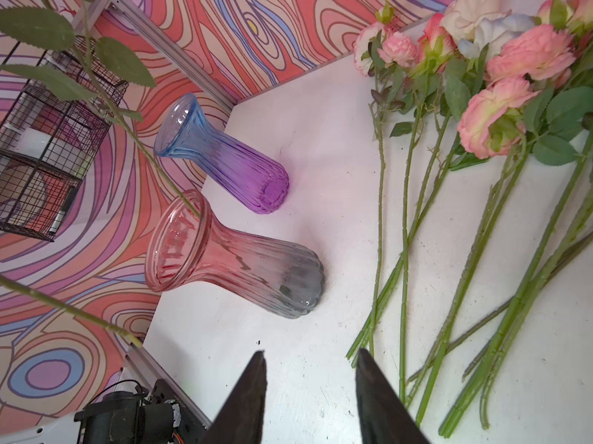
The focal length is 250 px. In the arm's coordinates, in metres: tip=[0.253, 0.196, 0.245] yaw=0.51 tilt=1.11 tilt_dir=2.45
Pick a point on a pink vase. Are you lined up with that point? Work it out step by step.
Pink vase: at (269, 270)
Spot straight below the gripper: (432, 368)
Offset right in the image ≈ -0.140 m
Offset up in the image ≈ 0.098 m
Image right, in the arm's axes = (cos(yaw), sin(yaw)) = (cos(0.51), sin(0.51)) = (0.873, 0.488)
Image up, in the arm's axes = (-sin(yaw), cos(yaw)) = (-0.488, 0.873)
Move = offset right × image right + offset up × image up = -0.140 × (0.873, 0.488) + 0.098 × (-0.488, 0.873) = (-0.170, 0.017) m
New position = tip + move = (0.253, 0.196) + (-0.170, 0.017) = (0.083, 0.213) m
Distance to move = √((-0.170)² + 0.017²) = 0.171 m
Lined up (within 0.02 m)? 0.171 ≥ 0.02, so no
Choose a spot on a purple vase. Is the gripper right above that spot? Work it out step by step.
Purple vase: at (252, 176)
Spot straight below the gripper: (432, 368)
Offset right in the image ≈ -0.210 m
Offset up in the image ≈ 0.277 m
Image right, in the arm's axes = (cos(yaw), sin(yaw)) = (cos(0.51), sin(0.51)) = (0.873, 0.488)
Image up, in the arm's axes = (-sin(yaw), cos(yaw)) = (-0.488, 0.873)
Move = offset right × image right + offset up × image up = -0.210 × (0.873, 0.488) + 0.277 × (-0.488, 0.873) = (-0.319, 0.139) m
New position = tip + move = (0.253, 0.196) + (-0.319, 0.139) = (-0.066, 0.335) m
Distance to move = √((-0.319)² + 0.139²) = 0.348 m
Lined up (within 0.02 m)? 0.348 ≥ 0.02, so no
